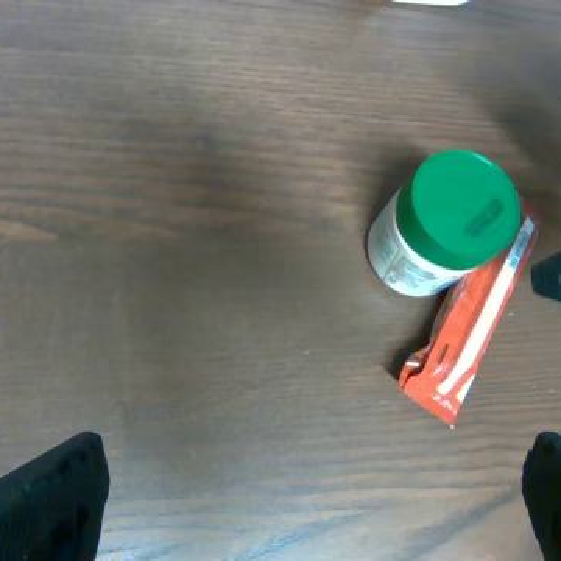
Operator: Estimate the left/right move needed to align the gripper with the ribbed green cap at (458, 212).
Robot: 80 millimeters to the right.
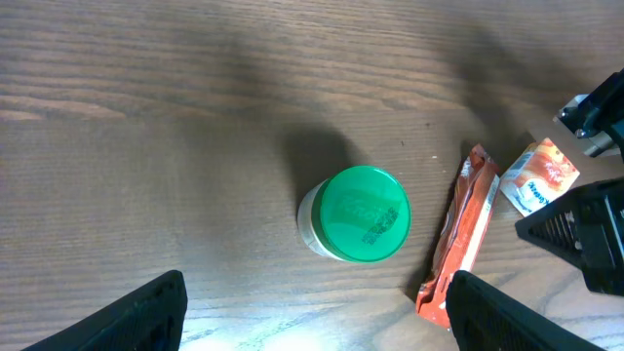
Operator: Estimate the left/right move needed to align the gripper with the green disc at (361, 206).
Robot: 32 millimeters to the right.
